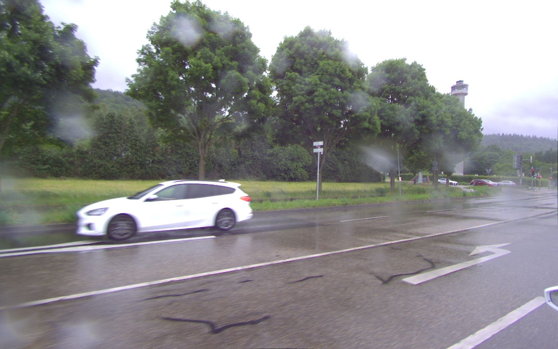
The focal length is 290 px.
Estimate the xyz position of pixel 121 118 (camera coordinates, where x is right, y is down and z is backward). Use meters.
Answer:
(-23.50, -8.21, -42.09)

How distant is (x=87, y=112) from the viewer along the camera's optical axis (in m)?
15.8

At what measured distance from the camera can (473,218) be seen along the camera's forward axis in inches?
439

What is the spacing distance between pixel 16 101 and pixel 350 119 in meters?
20.5

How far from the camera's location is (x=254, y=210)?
9000 mm

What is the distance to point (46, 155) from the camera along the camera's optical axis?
36.2 m

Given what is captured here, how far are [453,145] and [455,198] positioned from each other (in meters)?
11.1

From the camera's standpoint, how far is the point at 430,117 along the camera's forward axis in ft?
75.7

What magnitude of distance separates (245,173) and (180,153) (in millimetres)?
11790

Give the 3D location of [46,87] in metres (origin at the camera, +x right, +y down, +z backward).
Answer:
(-10.36, -3.77, -12.65)

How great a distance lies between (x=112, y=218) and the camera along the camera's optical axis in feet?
31.5

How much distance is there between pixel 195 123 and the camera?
1945 centimetres

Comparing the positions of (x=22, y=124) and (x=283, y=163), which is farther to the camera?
(x=283, y=163)

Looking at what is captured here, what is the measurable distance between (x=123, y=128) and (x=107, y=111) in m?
2.92

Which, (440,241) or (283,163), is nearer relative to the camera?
(440,241)

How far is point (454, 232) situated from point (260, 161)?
45.2 metres

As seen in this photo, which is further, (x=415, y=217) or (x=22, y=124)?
(x=22, y=124)

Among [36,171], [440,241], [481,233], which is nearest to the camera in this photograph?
[440,241]

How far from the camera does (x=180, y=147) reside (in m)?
46.0

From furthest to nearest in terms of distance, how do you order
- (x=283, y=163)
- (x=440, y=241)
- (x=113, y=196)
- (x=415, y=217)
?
(x=283, y=163), (x=113, y=196), (x=415, y=217), (x=440, y=241)

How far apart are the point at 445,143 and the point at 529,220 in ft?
73.8

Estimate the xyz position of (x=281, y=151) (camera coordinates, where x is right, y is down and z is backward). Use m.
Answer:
(0.13, -4.37, -52.83)

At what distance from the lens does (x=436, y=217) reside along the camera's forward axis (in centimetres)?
1140
